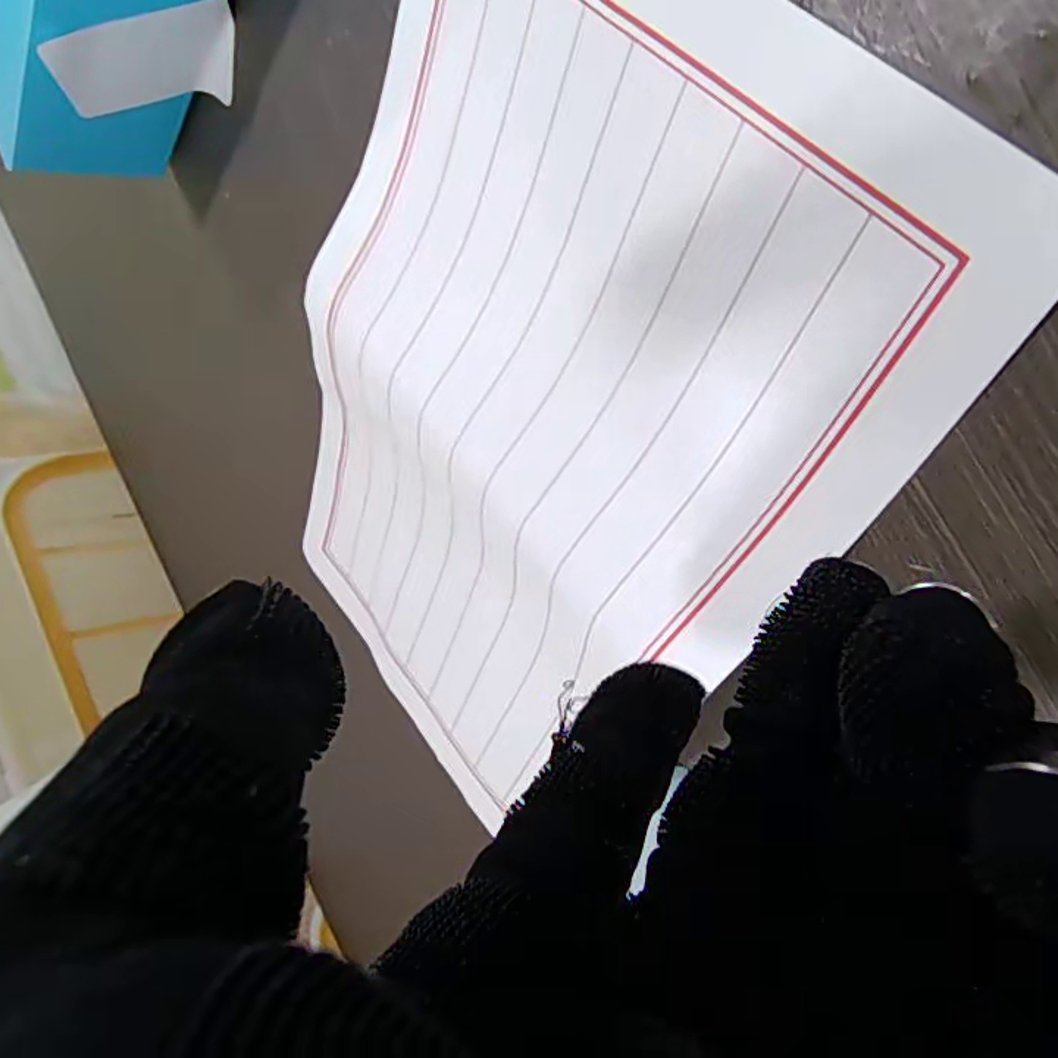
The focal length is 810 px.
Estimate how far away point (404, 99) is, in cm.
21.2
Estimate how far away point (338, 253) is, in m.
0.24
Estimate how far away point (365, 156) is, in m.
0.23
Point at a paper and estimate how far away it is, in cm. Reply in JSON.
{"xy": [138, 60], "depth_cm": 26.6}
